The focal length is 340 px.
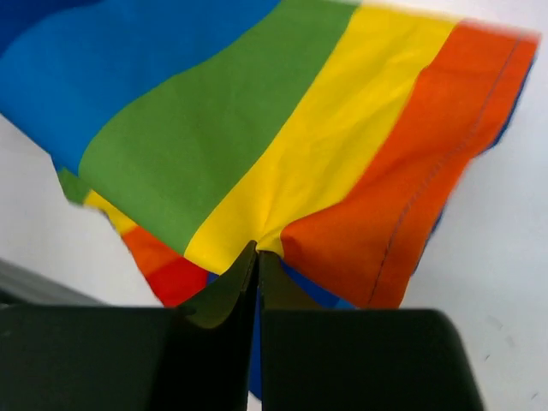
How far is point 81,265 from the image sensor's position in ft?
1.534

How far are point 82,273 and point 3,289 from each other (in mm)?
159

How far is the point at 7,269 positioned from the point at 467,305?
0.630 m

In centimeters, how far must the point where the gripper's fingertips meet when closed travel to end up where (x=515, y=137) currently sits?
27.0

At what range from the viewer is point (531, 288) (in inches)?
11.79

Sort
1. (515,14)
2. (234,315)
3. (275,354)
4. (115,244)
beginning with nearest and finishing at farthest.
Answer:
(275,354), (234,315), (515,14), (115,244)

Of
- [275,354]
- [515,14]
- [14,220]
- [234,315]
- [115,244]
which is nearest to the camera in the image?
[275,354]

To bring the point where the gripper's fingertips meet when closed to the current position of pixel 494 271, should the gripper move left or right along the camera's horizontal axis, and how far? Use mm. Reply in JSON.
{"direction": "right", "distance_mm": 210}

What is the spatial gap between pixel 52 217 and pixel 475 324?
542 mm

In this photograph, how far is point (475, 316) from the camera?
1.039 feet

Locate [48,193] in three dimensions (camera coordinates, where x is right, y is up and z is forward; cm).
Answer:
(-32.0, 2.5, 47.0)

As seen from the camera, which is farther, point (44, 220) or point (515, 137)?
point (44, 220)

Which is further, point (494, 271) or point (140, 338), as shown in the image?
point (494, 271)

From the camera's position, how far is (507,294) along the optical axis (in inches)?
12.05

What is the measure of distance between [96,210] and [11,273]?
0.207 m

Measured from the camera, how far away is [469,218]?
308mm

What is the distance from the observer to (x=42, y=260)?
0.492 meters

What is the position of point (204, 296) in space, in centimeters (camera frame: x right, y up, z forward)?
(-1.8, -2.2, 8.7)

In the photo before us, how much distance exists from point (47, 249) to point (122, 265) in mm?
138

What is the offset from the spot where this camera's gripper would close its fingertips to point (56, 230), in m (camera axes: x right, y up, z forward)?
(-0.304, -0.012, 0.325)

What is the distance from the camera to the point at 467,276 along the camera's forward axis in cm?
31.5

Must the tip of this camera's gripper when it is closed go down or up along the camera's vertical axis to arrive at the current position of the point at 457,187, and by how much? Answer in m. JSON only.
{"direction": "up", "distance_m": 0.038}

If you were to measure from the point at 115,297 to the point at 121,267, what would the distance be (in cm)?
4.6

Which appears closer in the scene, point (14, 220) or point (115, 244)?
point (115, 244)

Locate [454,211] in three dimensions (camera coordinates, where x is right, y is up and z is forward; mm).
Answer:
(168, -1, 311)

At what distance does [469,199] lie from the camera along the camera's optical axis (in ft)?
1.005

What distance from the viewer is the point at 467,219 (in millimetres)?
309
